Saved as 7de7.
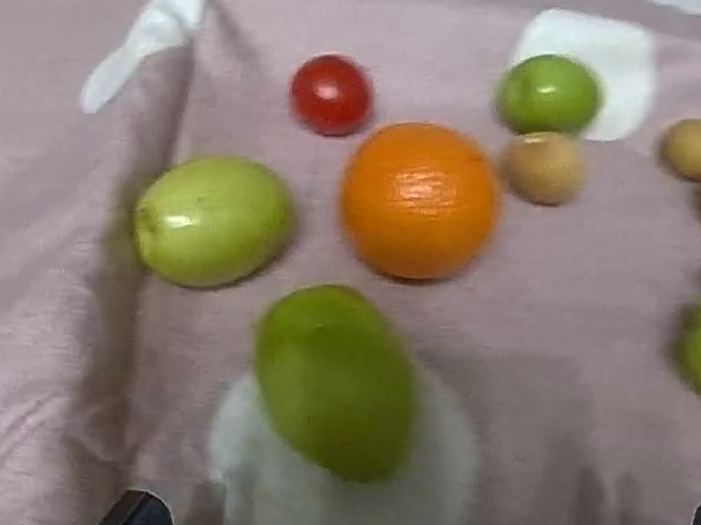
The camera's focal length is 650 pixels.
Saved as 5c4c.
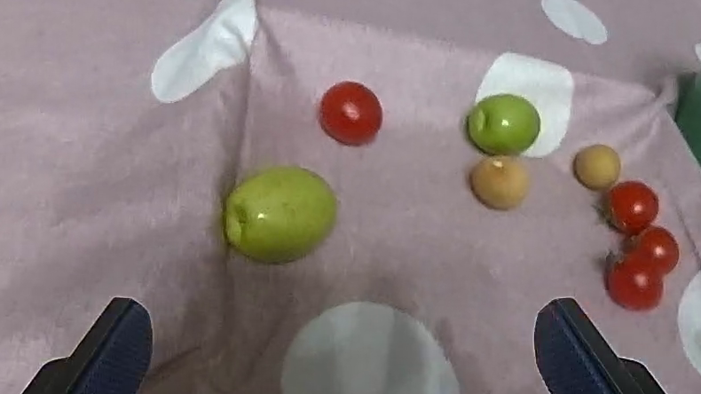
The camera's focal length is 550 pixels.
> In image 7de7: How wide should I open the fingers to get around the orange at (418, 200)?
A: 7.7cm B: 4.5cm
B: 4.5cm
